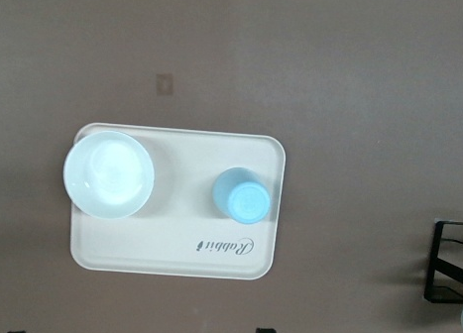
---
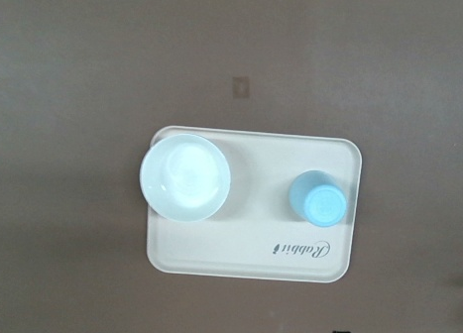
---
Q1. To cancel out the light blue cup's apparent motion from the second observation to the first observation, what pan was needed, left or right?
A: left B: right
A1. A

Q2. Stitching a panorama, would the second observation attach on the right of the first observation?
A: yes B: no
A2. B

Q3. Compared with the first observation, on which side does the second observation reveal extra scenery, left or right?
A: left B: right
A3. A

